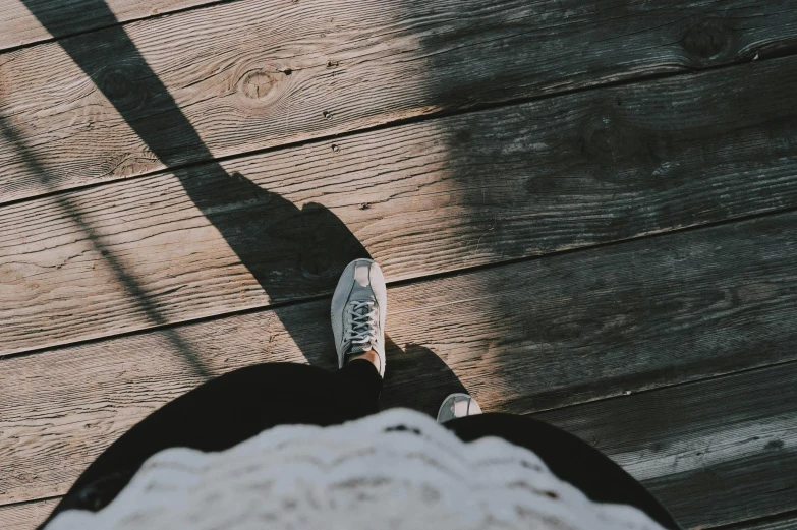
1. How far off is the white sneaker at <359, 311> from whoever took this picture?
119 cm
2. The shoelace — depth?
119 cm
3. So how far away from us is the surface at <123, 282> in this picture?
125 cm
4. Checking: how far is the surface at <115, 157> from my camera right now?
124 cm
5. If I'm looking through this camera, how far away is the surface at <135, 198>?
124 cm
6. How far away does the surface at <770, 318> sit from the point where this was shot?
124 cm
